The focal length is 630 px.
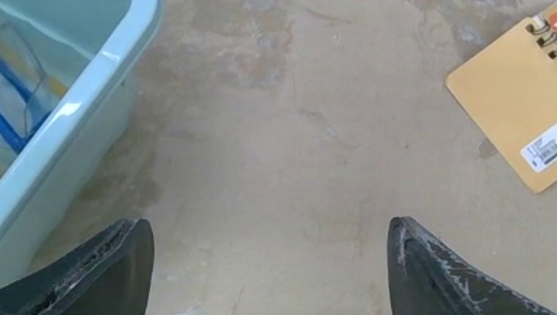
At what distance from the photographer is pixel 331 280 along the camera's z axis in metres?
0.395

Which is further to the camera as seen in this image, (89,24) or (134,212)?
(134,212)

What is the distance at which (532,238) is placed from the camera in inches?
16.56

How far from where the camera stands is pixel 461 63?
0.459m

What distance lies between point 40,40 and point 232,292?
0.193 meters

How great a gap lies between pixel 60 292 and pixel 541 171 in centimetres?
39.9

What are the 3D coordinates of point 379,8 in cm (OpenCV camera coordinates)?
(7.7, -11.3, 46.6)

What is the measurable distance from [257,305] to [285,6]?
0.700ft

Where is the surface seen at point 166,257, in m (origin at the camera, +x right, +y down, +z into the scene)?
(-0.067, 0.060, 0.387)

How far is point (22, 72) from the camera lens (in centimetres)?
39.6

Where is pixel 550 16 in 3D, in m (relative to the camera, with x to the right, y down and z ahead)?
(0.200, -0.103, 0.448)

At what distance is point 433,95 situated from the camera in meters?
0.447

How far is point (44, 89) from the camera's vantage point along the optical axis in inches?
15.59

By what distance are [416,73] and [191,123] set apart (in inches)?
6.53

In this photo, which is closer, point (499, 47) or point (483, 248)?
point (483, 248)

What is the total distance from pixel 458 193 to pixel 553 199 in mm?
70

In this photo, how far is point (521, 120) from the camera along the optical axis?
43.8 cm

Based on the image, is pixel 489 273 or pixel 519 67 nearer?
pixel 489 273

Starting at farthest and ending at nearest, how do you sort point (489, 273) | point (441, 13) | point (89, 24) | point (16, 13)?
point (441, 13) → point (489, 273) → point (16, 13) → point (89, 24)

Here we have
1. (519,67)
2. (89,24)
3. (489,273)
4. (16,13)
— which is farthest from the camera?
(519,67)

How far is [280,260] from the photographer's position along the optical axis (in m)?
0.395

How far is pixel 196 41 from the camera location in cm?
43.7

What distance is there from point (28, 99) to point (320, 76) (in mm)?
192
